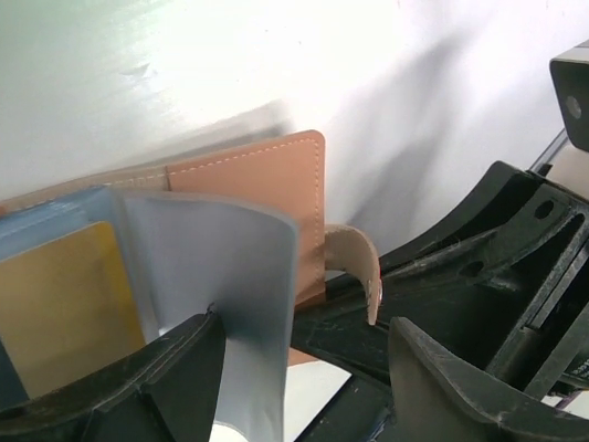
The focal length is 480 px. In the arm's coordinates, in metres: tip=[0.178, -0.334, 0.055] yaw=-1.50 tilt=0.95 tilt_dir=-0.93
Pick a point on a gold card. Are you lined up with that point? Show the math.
Gold card: pixel (4, 334)
Spot straight below the gripper: (208, 278)
Gap right in the image ≈ -0.069 m
Gap up in the image ≈ 0.014 m (measured in the arm's xy plane; from this camera angle, the point appears below the landing spot)
Image right, in the arm's axes = (cos(yaw), sin(yaw)) = (cos(-1.50), sin(-1.50)) = (0.071, -0.997)
Image up, in the arm's axes = (-sin(yaw), cos(yaw)) = (0.997, 0.071)
Move = gap right × image right + gap up × image up = -0.069 × (0.071, -0.997) + 0.014 × (0.997, 0.071) = (0.009, 0.070) m
Goal = tip + move = (0.178, -0.334) + (0.009, 0.070) = (0.187, -0.264) m
Distance to move = √(0.009² + 0.070²) = 0.071 m
Lined up (within 0.02 m)? 0.071 ≥ 0.02, so no
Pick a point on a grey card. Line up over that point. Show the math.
Grey card: pixel (217, 242)
Spot straight below the gripper: (208, 278)
Gap right in the image ≈ -0.012 m
Gap up in the image ≈ 0.025 m
Image right, in the arm's axes = (cos(yaw), sin(yaw)) = (cos(-1.50), sin(-1.50)) = (0.071, -0.997)
Image up, in the arm's axes = (-sin(yaw), cos(yaw)) = (0.997, 0.071)
Move = gap right × image right + gap up × image up = -0.012 × (0.071, -0.997) + 0.025 × (0.997, 0.071) = (0.024, 0.014) m
Goal = tip + move = (0.178, -0.334) + (0.024, 0.014) = (0.202, -0.320) m
Distance to move = √(0.024² + 0.014²) = 0.028 m
Lined up before the move (within 0.02 m)? 0.028 ≥ 0.02, so no
